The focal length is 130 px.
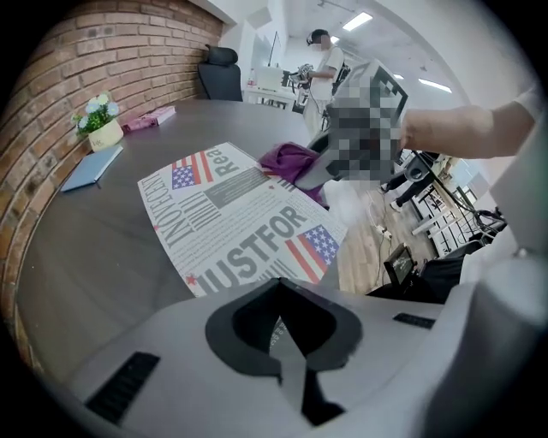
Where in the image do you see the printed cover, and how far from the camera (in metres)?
[231,214], 0.136 metres

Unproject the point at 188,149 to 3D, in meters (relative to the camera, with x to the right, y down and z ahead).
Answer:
(-0.198, -0.154, 0.241)

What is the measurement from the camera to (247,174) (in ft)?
0.579

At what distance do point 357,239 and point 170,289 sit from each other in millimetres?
1486

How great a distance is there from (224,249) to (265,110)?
681mm

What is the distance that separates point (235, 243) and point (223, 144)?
0.193 metres

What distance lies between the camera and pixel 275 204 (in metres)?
0.157

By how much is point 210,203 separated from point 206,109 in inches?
22.61

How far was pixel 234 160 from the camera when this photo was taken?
0.622 feet

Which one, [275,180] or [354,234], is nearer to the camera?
[275,180]

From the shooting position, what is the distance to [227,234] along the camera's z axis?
0.122 m

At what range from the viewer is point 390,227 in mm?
1462

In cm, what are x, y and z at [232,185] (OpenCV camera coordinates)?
(-5.7, -4.1, 16.0)

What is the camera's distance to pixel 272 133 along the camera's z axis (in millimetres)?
361

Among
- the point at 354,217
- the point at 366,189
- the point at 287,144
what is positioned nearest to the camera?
the point at 287,144

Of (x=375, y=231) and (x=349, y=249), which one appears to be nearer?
(x=349, y=249)

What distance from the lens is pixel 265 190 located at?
16.6 centimetres

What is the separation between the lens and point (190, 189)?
5.60 inches
